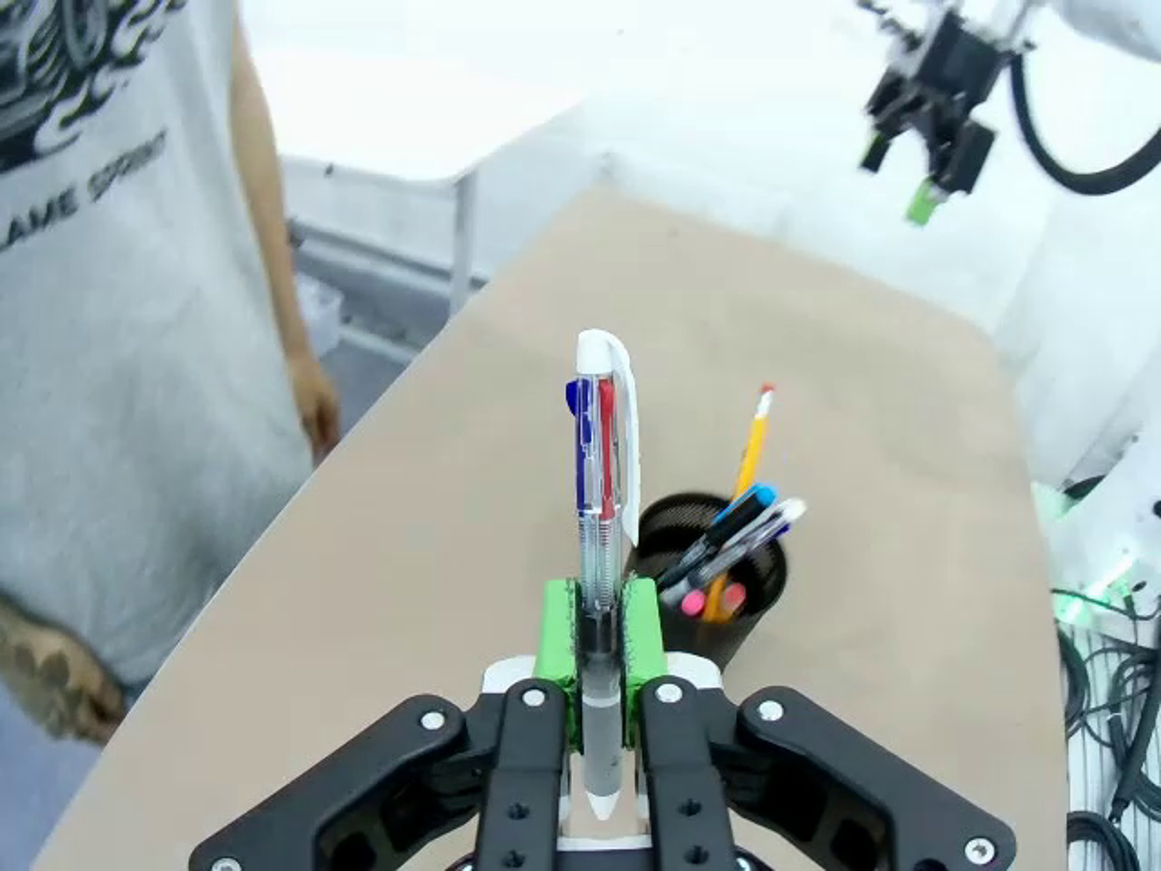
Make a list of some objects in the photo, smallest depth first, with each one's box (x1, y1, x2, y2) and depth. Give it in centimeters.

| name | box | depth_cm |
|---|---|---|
| white pen | [693, 499, 807, 588] | 29.9 |
| black mesh pen holder | [628, 492, 787, 670] | 35.2 |
| white table | [254, 45, 580, 316] | 95.3 |

